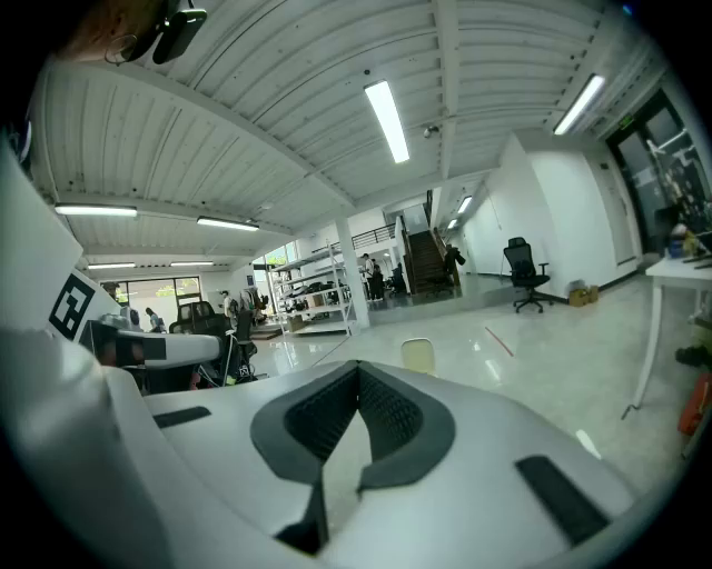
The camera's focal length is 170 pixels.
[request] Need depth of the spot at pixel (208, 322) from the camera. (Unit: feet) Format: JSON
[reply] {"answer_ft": 4.0}
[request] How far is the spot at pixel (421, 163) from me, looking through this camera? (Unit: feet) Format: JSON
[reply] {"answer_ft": 8.5}
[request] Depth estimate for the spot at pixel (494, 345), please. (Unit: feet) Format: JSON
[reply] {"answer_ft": 4.9}
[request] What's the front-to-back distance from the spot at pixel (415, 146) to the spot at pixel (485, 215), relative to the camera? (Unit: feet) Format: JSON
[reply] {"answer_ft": 5.4}
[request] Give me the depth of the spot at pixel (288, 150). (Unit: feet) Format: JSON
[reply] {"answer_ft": 5.6}
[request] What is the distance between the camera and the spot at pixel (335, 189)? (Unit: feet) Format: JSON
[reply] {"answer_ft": 9.2}
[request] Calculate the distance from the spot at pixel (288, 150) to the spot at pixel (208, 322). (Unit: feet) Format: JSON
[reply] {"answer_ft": 7.1}
